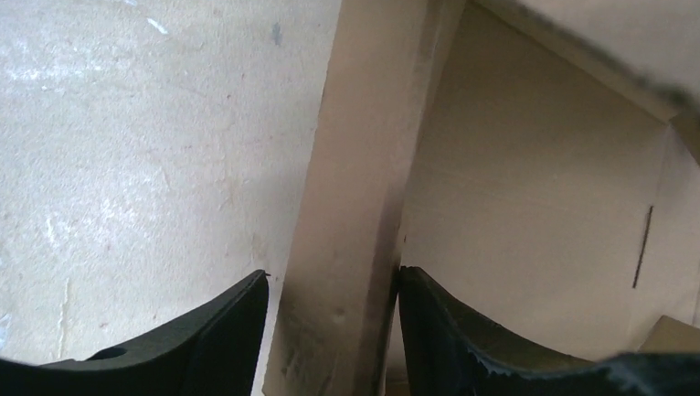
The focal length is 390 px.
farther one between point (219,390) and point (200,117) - Point (200,117)
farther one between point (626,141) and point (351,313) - Point (626,141)
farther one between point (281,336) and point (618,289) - Point (618,289)
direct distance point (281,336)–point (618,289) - 0.242 meters
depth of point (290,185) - 0.200 meters
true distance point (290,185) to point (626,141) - 0.217 meters
